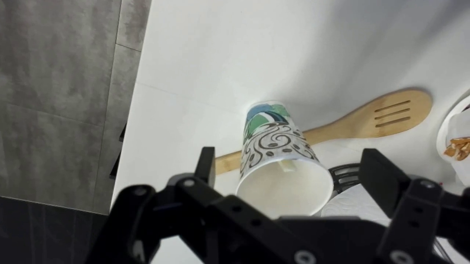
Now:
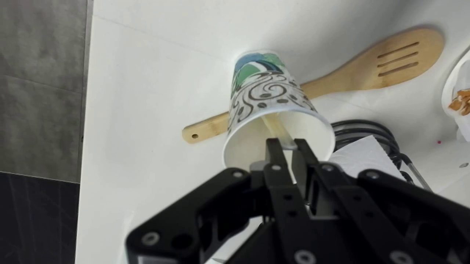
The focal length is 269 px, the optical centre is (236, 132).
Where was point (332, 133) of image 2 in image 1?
[330, 180]
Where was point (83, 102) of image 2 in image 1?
[104, 134]
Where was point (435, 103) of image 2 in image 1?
[432, 150]
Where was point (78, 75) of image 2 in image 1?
[102, 110]
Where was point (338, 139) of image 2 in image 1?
[343, 181]
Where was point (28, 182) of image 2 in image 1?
[45, 210]
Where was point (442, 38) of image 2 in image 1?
[430, 98]
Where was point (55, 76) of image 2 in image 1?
[81, 111]
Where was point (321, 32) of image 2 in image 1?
[323, 92]
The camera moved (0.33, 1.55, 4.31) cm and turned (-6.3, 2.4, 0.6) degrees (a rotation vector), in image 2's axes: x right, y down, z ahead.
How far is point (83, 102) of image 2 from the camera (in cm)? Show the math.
Match in image 1: (104, 134)
Lens distortion: small
With the camera's turn undone = (104, 134) rotated by (6.3, -2.4, -0.6) degrees = (89, 106)
Shift in x = 89 - 83 = 6 px, too small to triangulate
Depth by eye ≈ 128.3 cm
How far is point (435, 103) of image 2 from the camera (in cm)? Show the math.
Match in image 1: (432, 150)
Lens distortion: small
With the camera's turn undone = (432, 150) rotated by (6.3, -2.4, -0.6) degrees = (415, 118)
Shift in x = 415 - 435 = -20 px
Pixels from centre = 415 - 236 = 179 px
Depth = (focal length * move right - pixels from centre * move ahead) / shift = (269 * 0.33 - 179 * 4.31) / (-20) = (88.77 - 771.49) / (-20) = -682.72 / (-20) = 34.1 cm
